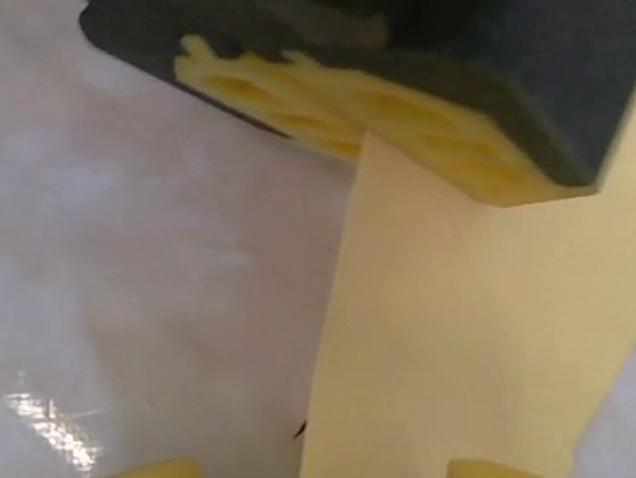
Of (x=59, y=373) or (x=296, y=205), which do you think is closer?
(x=59, y=373)

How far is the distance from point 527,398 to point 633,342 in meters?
0.034

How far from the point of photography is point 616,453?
5.95 inches

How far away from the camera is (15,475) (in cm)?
11.9

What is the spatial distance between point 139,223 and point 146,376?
0.097 feet

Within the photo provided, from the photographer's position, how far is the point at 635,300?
0.527ft

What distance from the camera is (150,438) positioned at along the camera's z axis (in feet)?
0.417

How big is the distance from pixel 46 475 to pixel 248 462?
0.113 ft

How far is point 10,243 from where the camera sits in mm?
132

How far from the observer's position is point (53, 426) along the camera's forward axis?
0.123 metres

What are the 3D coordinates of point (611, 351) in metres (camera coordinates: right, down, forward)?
(0.064, 0.024, 0.156)

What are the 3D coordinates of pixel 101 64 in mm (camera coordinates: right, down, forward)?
(-45, -36, 148)

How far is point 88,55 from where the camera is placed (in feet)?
0.486

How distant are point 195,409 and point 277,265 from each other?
3.2 centimetres

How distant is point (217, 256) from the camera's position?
0.464 feet

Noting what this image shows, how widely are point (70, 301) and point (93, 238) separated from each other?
0.013 m

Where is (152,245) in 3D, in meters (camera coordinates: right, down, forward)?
(-0.032, 0.001, 0.139)

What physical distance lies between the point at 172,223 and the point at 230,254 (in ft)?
0.042

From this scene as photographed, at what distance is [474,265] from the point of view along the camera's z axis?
13.5cm
